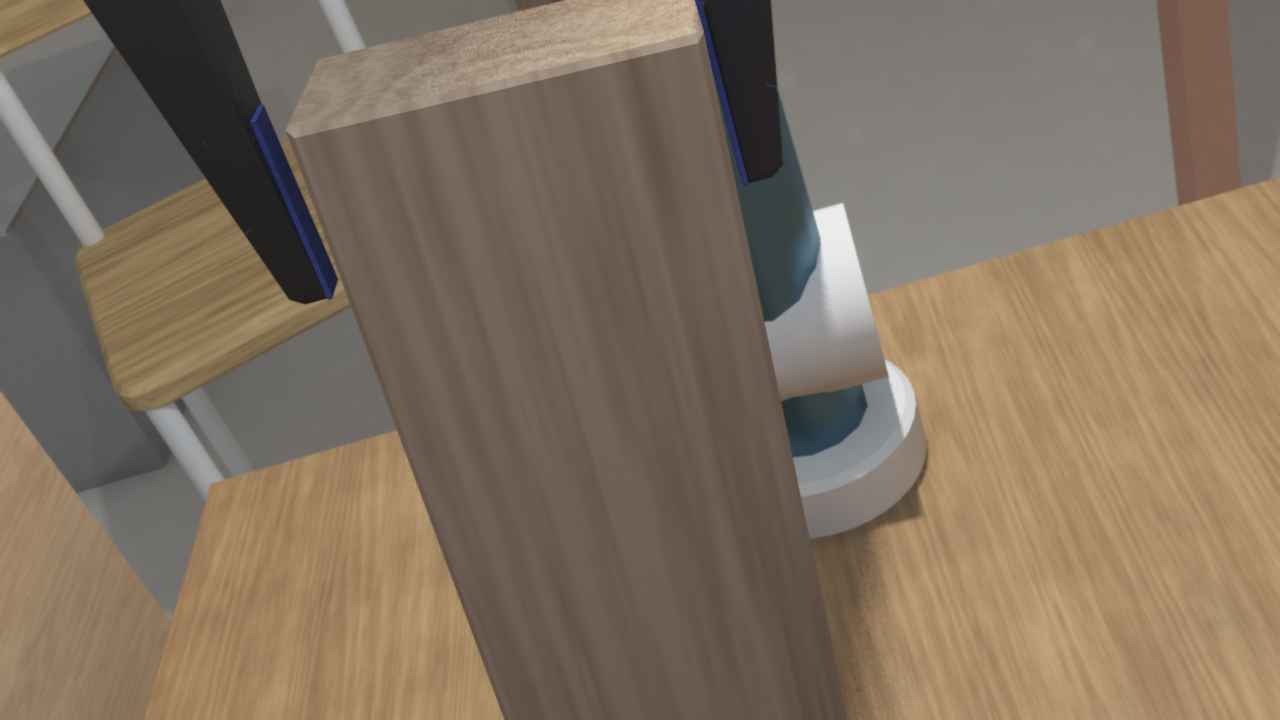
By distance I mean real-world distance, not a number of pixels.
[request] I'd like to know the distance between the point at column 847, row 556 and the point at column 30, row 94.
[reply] From the point at column 847, row 556 to the point at column 30, row 94 it is 2043 mm.
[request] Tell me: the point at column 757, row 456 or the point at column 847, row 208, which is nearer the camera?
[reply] Out of the point at column 757, row 456 and the point at column 847, row 208, closest to the camera is the point at column 757, row 456.
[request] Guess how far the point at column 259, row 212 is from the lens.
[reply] The point at column 259, row 212 sits 205 mm from the camera.
